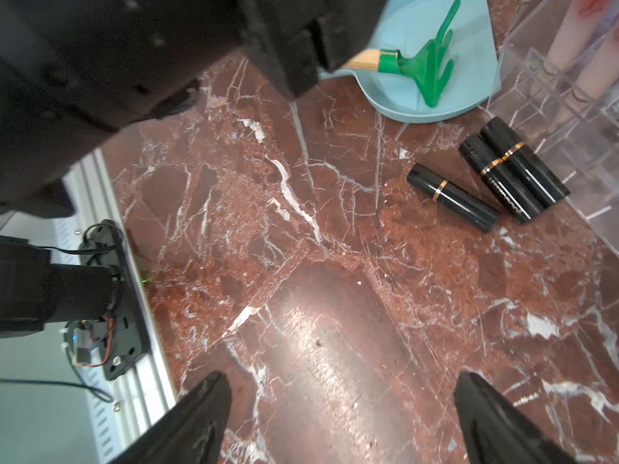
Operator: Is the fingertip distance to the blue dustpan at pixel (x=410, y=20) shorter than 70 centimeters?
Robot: yep
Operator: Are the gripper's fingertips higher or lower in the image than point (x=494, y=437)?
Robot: higher
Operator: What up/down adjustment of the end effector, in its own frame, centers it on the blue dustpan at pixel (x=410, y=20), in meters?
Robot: 0.153 meters up
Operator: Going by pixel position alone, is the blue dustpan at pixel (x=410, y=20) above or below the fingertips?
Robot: above
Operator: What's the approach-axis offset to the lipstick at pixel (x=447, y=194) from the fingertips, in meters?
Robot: 0.145 meters
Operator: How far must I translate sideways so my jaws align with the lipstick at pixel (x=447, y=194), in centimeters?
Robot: 8.5 centimeters to the right
